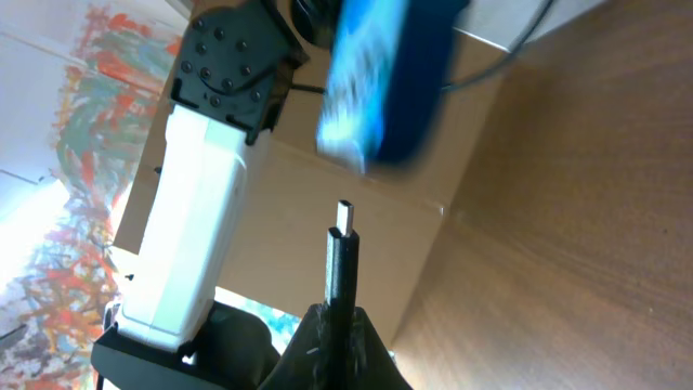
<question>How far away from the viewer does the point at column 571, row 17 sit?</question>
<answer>The camera is 25.2 in from the point at column 571, row 17.</answer>
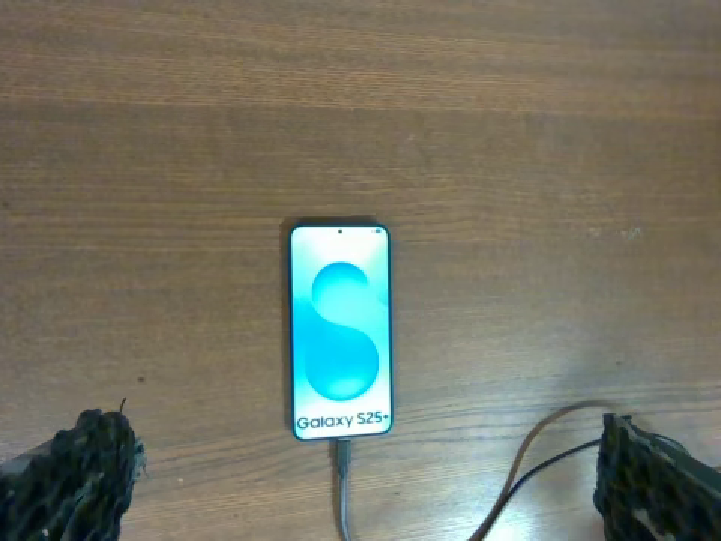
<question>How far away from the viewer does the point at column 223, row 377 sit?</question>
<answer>The camera is 14.0 in from the point at column 223, row 377.</answer>
